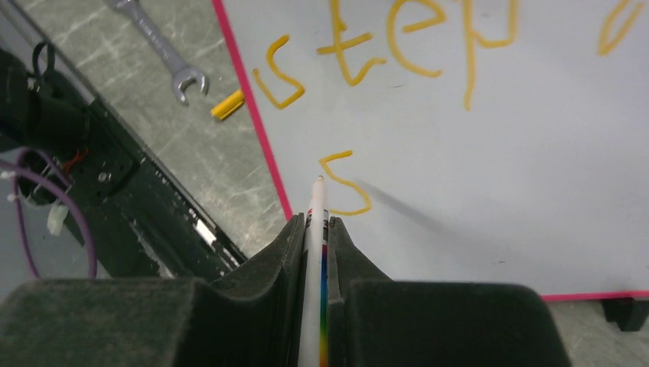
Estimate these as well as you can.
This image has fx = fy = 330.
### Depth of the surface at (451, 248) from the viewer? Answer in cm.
Estimated at 24 cm.

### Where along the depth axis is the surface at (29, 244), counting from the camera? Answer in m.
Roughly 0.40 m from the viewpoint.

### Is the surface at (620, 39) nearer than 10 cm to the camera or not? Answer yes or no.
no

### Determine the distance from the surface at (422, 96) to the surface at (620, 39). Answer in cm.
The distance is about 10 cm.

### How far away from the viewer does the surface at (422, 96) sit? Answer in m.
I'd estimate 0.19 m.

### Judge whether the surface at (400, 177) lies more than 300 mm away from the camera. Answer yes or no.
no

